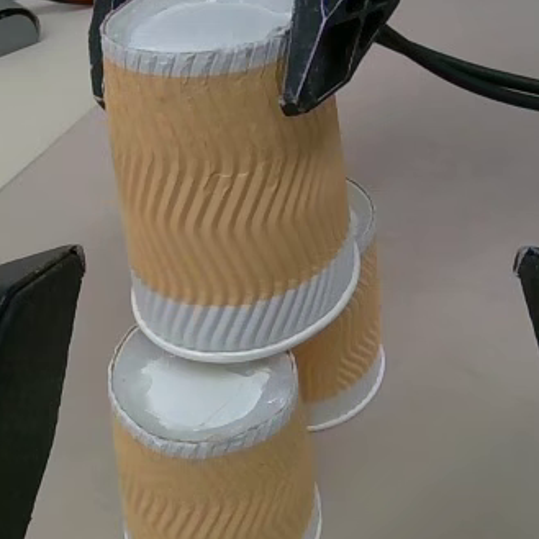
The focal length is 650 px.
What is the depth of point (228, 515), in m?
0.178
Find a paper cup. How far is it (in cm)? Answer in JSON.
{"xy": [221, 513], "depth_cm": 17.7}
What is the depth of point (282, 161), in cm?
14.5
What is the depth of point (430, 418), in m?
0.254
